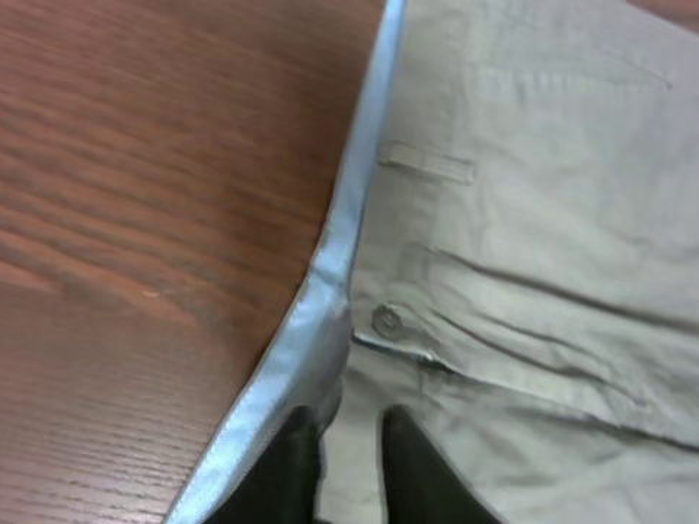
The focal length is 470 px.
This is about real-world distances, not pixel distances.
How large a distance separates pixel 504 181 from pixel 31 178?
232 millimetres

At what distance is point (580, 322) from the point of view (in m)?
0.258

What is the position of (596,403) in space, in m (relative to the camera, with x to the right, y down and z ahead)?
(0.133, 0.077, 0.253)

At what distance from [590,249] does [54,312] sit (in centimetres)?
27.2

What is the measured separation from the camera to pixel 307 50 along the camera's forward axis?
9.64 inches

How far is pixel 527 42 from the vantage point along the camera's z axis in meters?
0.279

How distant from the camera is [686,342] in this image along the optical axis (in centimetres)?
27.3

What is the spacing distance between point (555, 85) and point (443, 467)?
10.75 inches

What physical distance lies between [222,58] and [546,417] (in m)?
0.246

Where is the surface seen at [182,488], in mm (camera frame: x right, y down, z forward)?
(-71, 97, 201)

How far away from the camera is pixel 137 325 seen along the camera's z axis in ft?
0.678

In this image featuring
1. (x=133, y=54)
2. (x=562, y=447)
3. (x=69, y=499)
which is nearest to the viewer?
(x=69, y=499)

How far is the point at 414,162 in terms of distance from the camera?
0.819ft

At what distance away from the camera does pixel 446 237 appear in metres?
0.247

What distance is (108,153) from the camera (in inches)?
8.44

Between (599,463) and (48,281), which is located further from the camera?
(599,463)

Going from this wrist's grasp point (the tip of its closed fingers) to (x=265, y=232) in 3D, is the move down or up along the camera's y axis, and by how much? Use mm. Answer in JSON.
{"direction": "up", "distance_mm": 48}

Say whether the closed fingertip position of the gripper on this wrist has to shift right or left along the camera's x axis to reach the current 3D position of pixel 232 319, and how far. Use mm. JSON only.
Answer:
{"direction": "left", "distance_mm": 53}

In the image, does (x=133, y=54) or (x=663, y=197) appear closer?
(x=133, y=54)

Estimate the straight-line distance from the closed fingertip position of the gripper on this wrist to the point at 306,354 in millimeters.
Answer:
128

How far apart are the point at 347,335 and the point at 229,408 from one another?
0.063m

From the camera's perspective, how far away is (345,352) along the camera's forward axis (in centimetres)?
22.6

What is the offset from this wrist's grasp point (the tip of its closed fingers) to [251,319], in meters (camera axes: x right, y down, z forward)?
(-0.045, -0.007, 0.123)

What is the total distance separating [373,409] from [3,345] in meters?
0.161

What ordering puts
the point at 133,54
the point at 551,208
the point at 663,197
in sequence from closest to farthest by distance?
the point at 133,54, the point at 551,208, the point at 663,197

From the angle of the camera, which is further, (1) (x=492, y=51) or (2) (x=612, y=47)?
(2) (x=612, y=47)

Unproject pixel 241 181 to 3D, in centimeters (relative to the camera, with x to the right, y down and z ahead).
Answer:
(-5.2, -3.9, 22.7)
